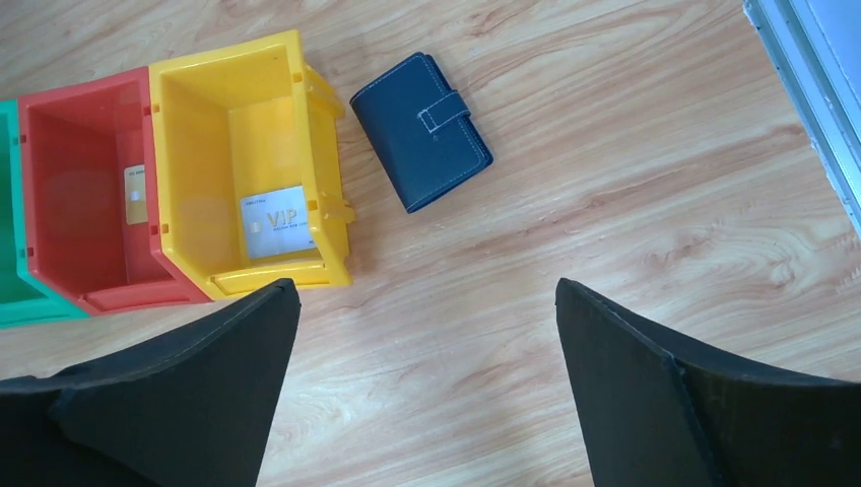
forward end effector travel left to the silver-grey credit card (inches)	6.5
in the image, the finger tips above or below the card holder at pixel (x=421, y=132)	below
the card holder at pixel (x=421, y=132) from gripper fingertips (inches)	8.2
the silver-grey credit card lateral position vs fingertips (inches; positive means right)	-4.8
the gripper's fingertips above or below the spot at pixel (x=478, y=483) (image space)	above
